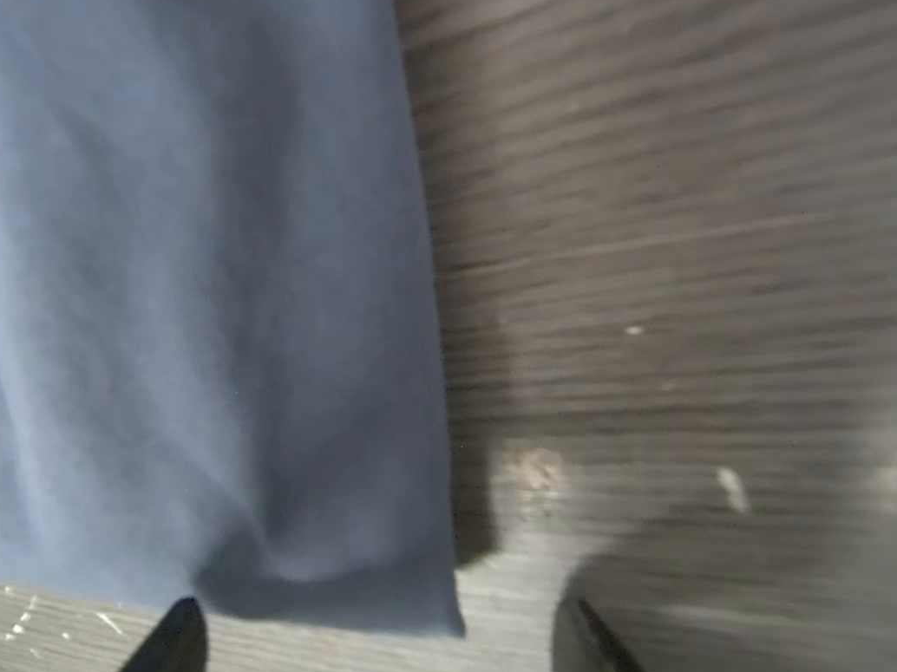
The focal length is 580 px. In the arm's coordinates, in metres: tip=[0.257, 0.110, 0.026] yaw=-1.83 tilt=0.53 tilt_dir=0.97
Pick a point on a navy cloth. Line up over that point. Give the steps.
Navy cloth: pixel (5, 198)
Spot straight below the gripper: (403, 596)
Offset right in the picture ≈ -0.042 m
Offset up in the picture ≈ 0.064 m
Picture right, in the arm's axes = (cos(yaw), sin(yaw)) = (cos(-1.83), sin(-1.83)) = (-0.256, -0.967)
Picture up, in the arm's axes = (-sin(yaw), cos(yaw)) = (0.967, -0.256)
Move = offset right × picture right + offset up × picture up = -0.042 × (-0.256, -0.967) + 0.064 × (0.967, -0.256) = (0.073, 0.024) m
New position = tip + move = (0.257, 0.110) + (0.073, 0.024) = (0.330, 0.134) m
Distance to move = √(0.073² + 0.024²) = 0.077 m
Already lined up (within 0.02 m)? 0.077 ≥ 0.02, so no
